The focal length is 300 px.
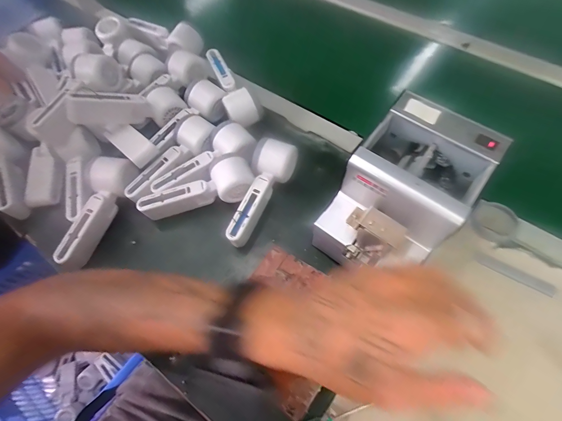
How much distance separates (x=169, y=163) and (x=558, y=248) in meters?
0.55

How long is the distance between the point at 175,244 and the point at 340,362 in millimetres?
323

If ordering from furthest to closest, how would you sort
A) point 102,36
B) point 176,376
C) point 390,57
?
point 390,57, point 102,36, point 176,376

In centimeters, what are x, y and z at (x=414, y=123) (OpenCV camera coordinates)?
(14.9, -9.7, 33.3)

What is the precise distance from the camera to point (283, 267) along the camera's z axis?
37.2cm

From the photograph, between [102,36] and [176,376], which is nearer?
[176,376]

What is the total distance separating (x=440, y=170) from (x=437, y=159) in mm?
21

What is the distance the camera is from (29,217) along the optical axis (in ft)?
1.47

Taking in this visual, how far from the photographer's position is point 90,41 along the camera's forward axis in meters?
0.54

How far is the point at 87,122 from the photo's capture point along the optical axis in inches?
17.36

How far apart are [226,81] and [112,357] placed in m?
0.81

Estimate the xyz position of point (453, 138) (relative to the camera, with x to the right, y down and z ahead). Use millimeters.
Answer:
(185, -77, 319)

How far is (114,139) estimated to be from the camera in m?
0.45

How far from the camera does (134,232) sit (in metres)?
0.44

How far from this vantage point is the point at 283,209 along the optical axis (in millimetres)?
455

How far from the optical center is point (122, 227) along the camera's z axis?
0.44 meters

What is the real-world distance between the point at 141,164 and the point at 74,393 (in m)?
0.78

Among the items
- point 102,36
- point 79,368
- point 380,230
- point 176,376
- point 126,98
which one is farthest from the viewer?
point 79,368

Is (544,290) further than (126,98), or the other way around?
(126,98)

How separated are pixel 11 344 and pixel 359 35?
29.90 inches

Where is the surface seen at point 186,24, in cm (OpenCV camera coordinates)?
(-17.3, -34.0, 54.5)

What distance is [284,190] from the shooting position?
462mm
